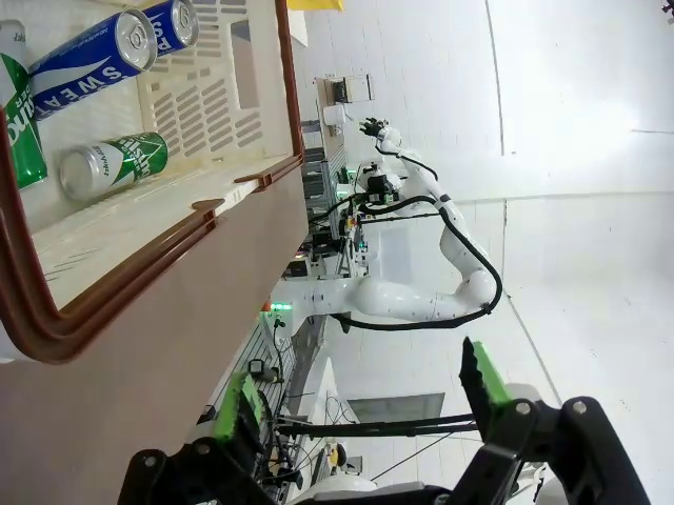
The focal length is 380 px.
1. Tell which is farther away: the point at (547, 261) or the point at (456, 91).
The point at (547, 261) is the more distant one.
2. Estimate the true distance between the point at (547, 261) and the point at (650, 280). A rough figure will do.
I get 1.6 m.
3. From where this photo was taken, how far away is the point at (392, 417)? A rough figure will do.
Its depth is about 1.3 m.
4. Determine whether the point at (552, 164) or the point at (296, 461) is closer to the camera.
Looks like the point at (296, 461).
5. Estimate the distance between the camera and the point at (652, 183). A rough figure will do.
About 3.7 m from the camera.
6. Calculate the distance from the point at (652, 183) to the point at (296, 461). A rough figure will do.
Straight line: 5.3 m.
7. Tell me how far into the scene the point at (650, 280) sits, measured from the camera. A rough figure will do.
Depth: 3.9 m.
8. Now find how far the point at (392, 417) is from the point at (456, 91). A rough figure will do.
Approximately 3.8 m.
